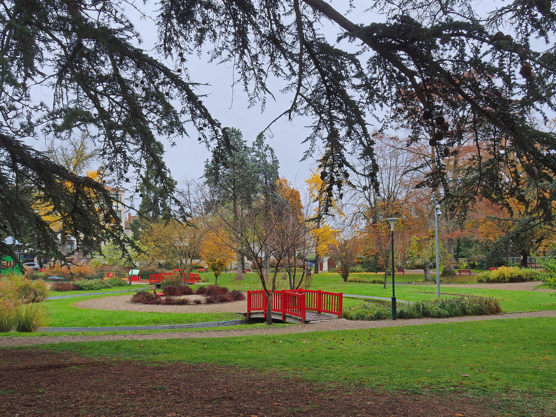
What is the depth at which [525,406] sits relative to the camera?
468 centimetres

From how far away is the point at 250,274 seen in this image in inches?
1283

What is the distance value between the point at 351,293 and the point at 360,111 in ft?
67.7

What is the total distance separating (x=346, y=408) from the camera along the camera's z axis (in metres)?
4.26

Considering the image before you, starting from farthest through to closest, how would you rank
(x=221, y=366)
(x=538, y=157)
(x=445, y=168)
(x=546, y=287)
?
(x=546, y=287) → (x=221, y=366) → (x=445, y=168) → (x=538, y=157)

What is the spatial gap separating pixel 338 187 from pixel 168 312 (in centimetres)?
1441

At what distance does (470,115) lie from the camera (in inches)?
172

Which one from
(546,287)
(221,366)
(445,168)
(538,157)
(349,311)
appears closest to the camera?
(538,157)

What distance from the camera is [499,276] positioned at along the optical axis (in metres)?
29.2

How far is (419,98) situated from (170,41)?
4034 millimetres

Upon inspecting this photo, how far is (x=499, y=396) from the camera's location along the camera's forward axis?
512 centimetres

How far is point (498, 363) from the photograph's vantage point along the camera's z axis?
758cm

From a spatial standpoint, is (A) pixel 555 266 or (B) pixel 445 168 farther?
(A) pixel 555 266

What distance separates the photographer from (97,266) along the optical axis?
37317 mm

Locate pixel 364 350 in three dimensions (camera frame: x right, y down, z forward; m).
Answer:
(1.91, 3.14, 9.08)

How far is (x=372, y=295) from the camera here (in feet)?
73.2

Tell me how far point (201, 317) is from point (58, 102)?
11200 millimetres

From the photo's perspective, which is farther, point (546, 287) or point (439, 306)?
point (546, 287)

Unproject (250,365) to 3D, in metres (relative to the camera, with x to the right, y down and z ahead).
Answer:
(-0.47, 2.64, 6.90)

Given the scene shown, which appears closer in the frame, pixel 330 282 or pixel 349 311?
pixel 349 311

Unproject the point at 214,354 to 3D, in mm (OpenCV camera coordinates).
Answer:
(-1279, 2916, 8178)

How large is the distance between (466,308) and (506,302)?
4.43 metres

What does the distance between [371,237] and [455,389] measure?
25968mm
